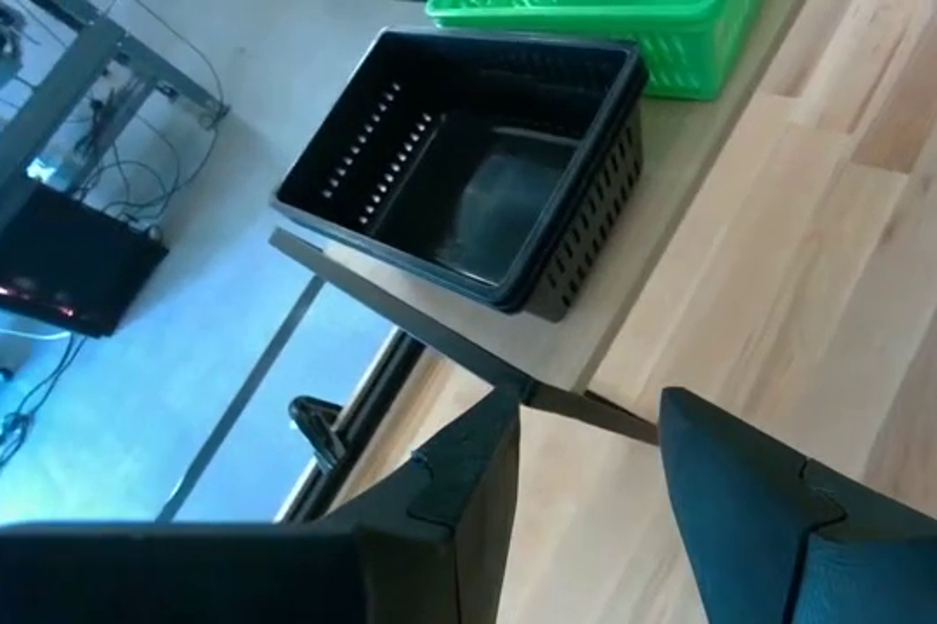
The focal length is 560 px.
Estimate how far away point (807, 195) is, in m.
0.383
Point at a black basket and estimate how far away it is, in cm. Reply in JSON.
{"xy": [465, 172], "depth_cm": 30.4}
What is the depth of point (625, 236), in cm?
25.5
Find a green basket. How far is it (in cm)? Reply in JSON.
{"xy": [689, 33], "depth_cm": 22.3}
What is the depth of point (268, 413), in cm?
183.8
